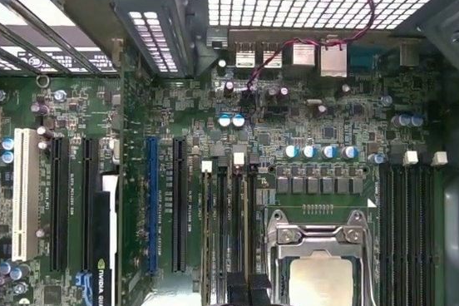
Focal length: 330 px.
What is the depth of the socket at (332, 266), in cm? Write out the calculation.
Physical size: about 7.3 cm
Endpoints: (267, 266), (372, 266)
Size in pixels = 372 - 267 = 105 px
Depth = focal length * physical size / size in pixels = 330 * 7.3 / 105 = 22.9 cm
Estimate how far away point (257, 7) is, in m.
0.172
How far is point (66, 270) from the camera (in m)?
0.224
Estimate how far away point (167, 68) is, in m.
0.211
